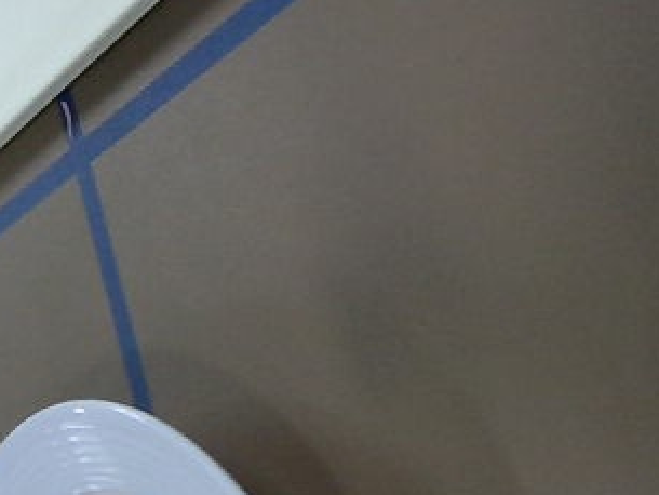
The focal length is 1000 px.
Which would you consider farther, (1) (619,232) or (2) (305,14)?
(2) (305,14)

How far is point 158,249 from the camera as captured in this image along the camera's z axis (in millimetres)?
346

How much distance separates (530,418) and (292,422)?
84mm

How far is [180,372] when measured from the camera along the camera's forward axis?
34.1cm

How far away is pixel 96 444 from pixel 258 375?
2.21 inches

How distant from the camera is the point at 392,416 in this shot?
0.912 feet

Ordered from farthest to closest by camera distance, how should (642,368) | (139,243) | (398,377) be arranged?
(139,243)
(398,377)
(642,368)

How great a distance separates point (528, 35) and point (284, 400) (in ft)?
0.44

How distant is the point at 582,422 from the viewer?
0.24 metres

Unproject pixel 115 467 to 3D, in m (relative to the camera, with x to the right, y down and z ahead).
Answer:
(-0.067, 0.069, 0.316)

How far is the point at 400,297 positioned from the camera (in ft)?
0.90

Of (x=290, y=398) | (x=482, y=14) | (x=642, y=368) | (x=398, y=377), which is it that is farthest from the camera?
(x=290, y=398)

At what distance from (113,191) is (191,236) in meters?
0.05

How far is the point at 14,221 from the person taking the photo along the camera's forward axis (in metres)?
0.41

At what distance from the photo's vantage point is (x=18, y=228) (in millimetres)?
408

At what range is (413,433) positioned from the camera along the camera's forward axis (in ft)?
0.90

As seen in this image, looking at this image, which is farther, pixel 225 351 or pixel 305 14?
pixel 225 351

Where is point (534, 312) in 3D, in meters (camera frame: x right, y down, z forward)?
(0.050, 0.016, 0.245)

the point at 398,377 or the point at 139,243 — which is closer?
the point at 398,377

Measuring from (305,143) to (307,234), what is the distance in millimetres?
27

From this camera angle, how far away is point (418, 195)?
0.27m

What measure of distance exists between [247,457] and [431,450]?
75mm

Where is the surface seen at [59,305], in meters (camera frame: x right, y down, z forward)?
(-0.105, 0.023, 0.391)
